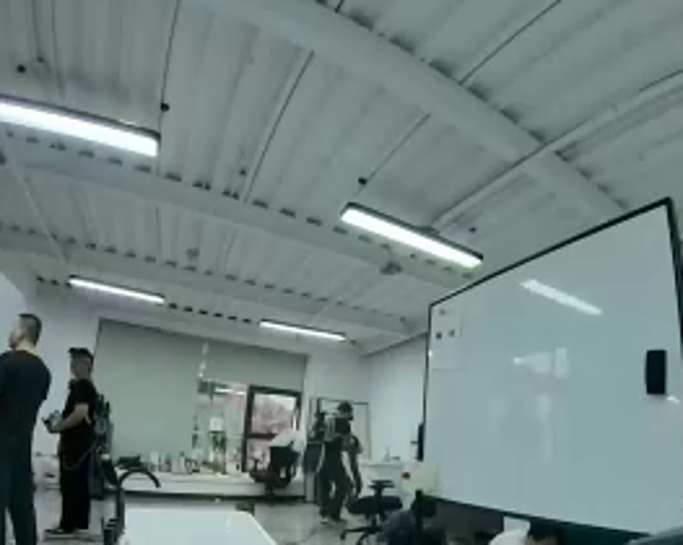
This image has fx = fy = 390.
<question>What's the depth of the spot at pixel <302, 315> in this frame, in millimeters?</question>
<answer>5418</answer>
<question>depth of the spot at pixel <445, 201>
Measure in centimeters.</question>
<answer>295.1</answer>
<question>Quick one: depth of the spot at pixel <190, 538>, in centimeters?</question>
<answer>159.3</answer>
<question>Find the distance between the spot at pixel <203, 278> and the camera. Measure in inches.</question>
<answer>197.4</answer>
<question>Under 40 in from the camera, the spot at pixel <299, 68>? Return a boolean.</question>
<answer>false</answer>
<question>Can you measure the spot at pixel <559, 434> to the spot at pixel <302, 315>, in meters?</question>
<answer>4.672</answer>
